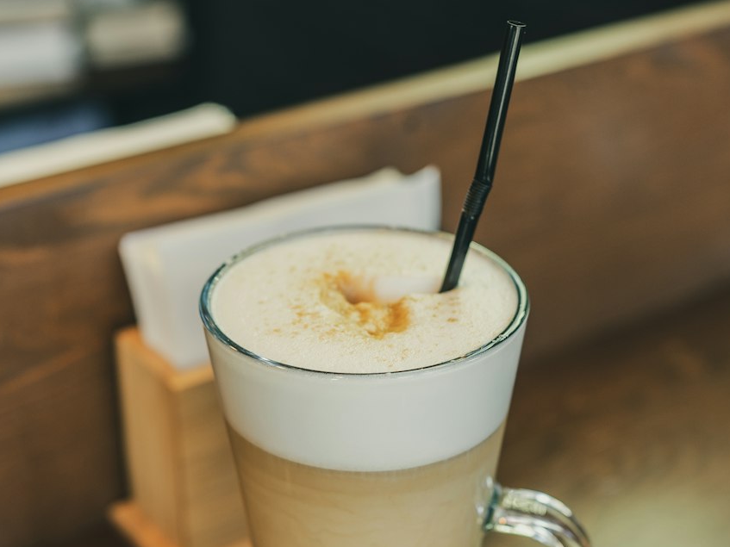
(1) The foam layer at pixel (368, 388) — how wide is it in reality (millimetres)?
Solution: 75 mm
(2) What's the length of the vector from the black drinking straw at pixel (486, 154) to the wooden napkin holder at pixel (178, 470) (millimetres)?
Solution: 170 mm
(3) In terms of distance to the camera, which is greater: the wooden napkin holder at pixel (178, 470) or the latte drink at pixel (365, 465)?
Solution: the wooden napkin holder
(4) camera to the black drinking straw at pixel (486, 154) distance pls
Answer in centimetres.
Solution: 48.6 cm
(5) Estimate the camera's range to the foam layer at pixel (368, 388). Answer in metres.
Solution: 0.467 m
